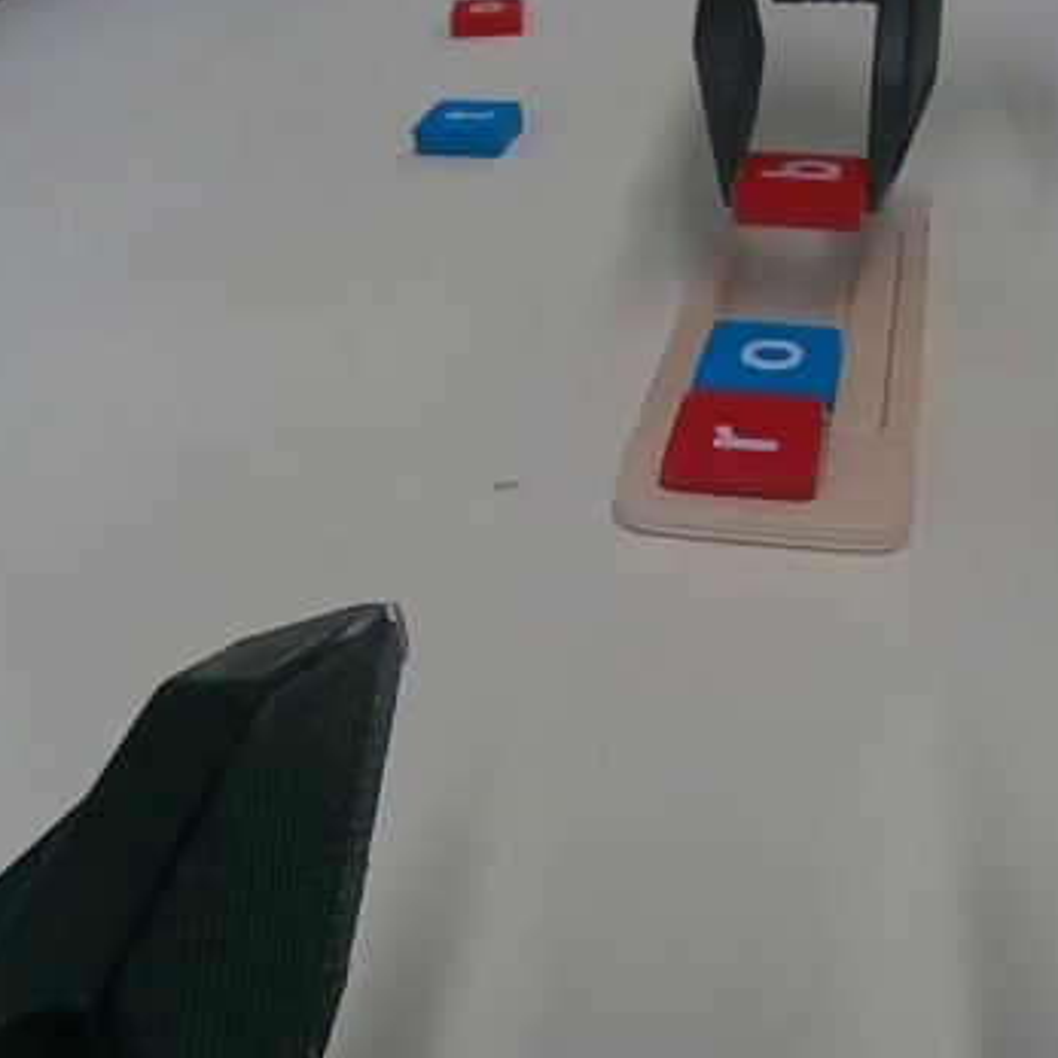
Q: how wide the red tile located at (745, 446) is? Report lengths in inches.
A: 1.3 in.
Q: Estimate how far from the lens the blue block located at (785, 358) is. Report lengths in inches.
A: 11.5 in.
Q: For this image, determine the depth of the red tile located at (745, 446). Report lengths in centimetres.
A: 26.2 cm.
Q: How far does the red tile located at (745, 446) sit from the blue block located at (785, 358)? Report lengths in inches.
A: 1.5 in.
